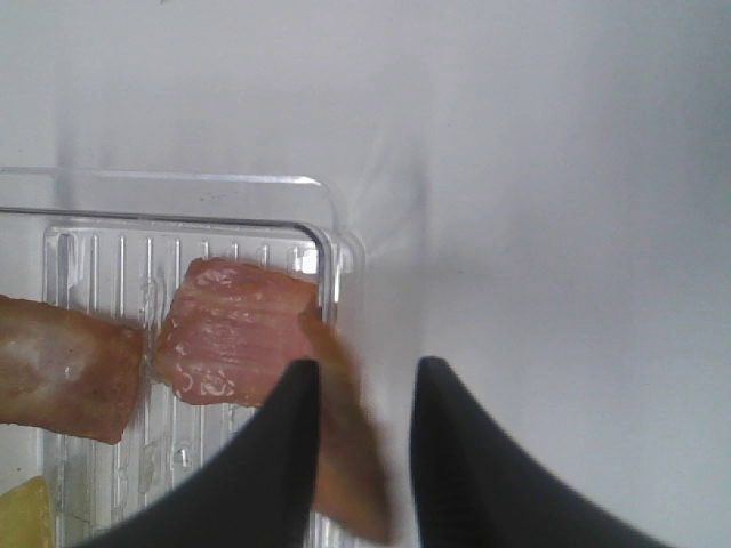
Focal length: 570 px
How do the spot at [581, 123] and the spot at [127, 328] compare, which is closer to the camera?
the spot at [581, 123]
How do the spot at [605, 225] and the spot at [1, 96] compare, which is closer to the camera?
the spot at [605, 225]
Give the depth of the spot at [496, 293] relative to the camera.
6.9 inches
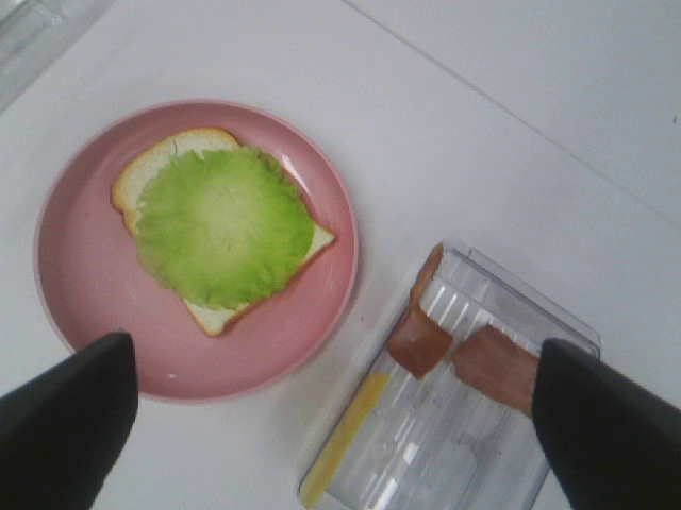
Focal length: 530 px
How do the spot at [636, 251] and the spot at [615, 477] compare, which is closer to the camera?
the spot at [615, 477]
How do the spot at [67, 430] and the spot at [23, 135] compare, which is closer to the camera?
the spot at [67, 430]
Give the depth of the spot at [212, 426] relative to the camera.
13.8 inches
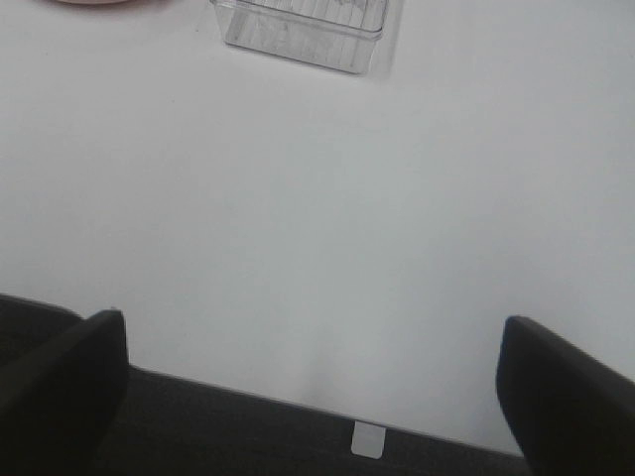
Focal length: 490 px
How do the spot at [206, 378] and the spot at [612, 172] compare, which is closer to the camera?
the spot at [206, 378]
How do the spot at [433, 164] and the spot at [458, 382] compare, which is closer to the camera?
the spot at [458, 382]
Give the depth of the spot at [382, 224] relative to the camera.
13.9 inches
